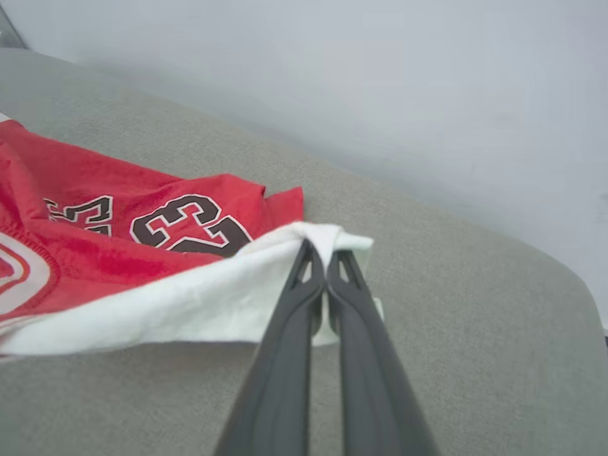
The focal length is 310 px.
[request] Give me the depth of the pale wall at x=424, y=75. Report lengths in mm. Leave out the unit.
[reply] 436
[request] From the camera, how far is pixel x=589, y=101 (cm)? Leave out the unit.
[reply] 37
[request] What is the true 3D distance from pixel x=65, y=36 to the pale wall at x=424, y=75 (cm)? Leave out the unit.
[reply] 80
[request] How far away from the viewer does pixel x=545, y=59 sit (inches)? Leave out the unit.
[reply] 14
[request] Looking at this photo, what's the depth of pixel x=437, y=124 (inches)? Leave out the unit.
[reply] 19
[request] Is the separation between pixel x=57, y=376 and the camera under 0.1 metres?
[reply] No
